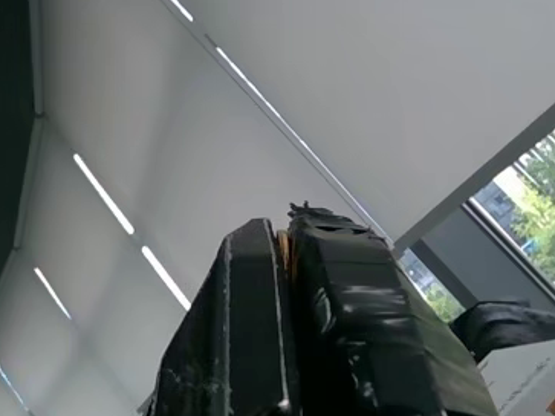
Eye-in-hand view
far object the point at (534,127) vs the point at (361,292): The point at (534,127).
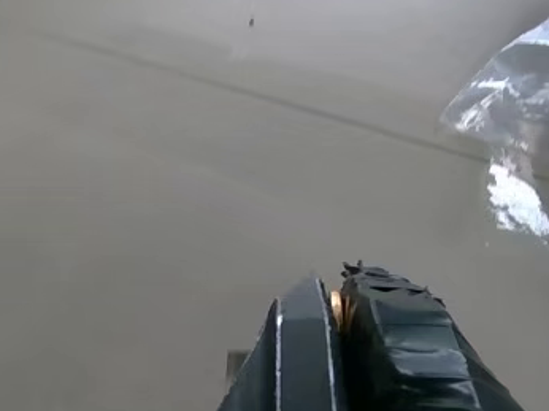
far object the point at (321,59) vs the point at (175,153): The point at (321,59).
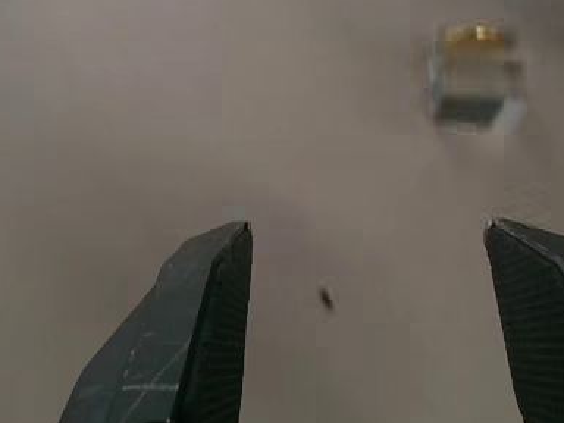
far object the point at (428,78) vs the point at (102,366): The point at (428,78).
